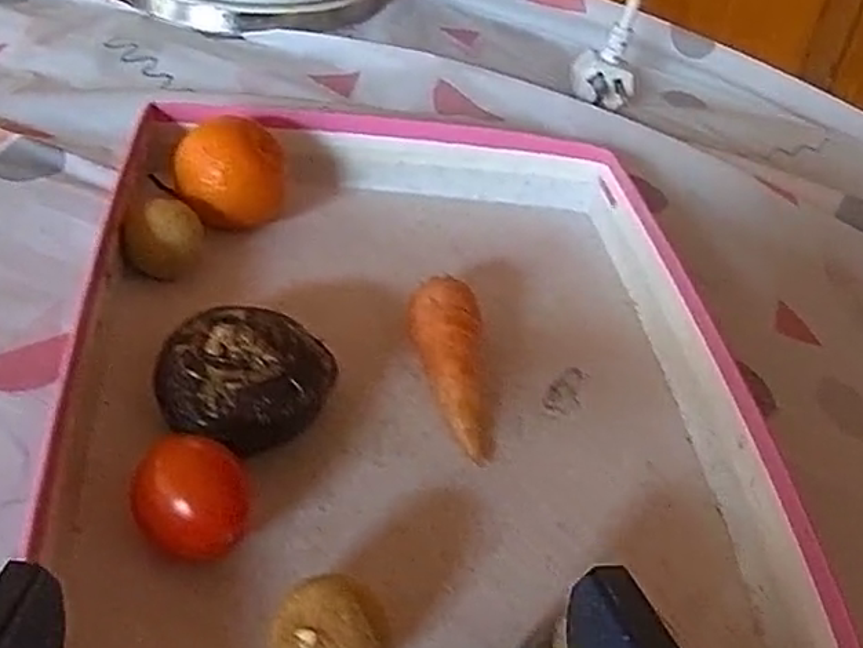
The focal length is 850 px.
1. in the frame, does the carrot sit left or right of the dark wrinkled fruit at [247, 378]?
Right.
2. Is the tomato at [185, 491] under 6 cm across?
Yes.
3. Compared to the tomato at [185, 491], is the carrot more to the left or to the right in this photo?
Right.
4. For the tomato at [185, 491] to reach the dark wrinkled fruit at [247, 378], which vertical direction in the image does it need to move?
Up.
